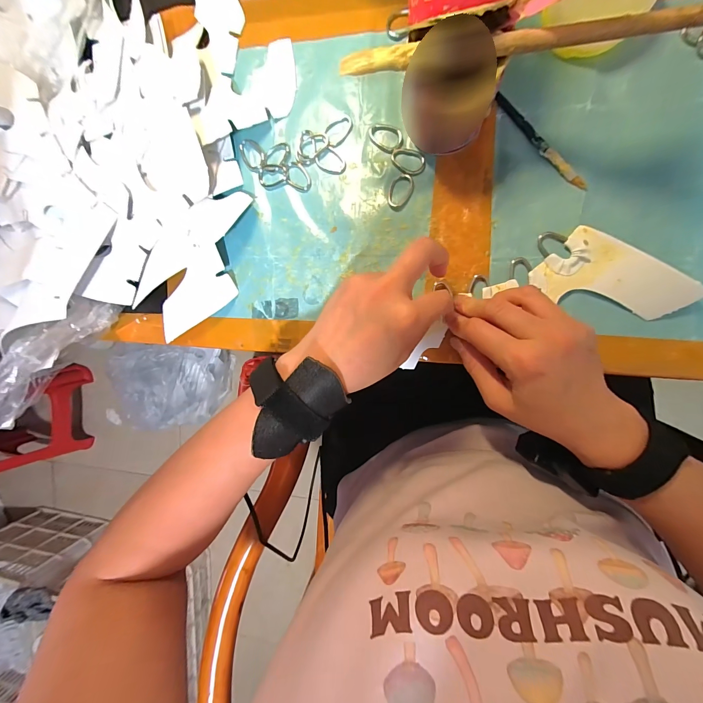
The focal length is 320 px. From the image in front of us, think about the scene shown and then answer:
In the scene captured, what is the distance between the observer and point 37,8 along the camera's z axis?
0.927 feet

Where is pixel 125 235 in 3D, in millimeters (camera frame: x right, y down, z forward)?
(-210, -108, 297)

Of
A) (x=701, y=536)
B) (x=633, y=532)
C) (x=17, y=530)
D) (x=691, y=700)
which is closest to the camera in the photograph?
(x=691, y=700)

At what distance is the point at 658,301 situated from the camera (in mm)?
247

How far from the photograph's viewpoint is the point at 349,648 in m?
0.158

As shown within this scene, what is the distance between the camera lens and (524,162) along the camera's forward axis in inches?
10.13

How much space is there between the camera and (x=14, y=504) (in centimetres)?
135.3

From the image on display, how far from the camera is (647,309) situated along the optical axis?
25.2cm

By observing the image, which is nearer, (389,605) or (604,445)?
(389,605)

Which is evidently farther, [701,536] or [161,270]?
[161,270]

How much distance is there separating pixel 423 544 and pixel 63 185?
0.415m

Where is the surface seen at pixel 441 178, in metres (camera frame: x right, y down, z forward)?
(0.076, -0.146, 0.269)

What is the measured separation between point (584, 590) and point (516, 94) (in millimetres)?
336

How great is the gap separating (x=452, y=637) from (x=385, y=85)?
38.6cm

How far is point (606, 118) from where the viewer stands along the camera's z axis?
0.244m

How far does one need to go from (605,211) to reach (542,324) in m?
0.119

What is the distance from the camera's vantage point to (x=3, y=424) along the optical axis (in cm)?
29.8

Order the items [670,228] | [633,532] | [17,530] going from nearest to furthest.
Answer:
[670,228] → [633,532] → [17,530]

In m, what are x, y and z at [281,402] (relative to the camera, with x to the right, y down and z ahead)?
(-0.049, 0.036, 0.221)

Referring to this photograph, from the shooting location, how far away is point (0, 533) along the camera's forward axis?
1.141 meters

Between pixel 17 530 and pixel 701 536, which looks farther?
pixel 17 530

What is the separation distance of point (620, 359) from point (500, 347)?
0.125 m

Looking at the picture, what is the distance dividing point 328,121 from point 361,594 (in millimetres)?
355
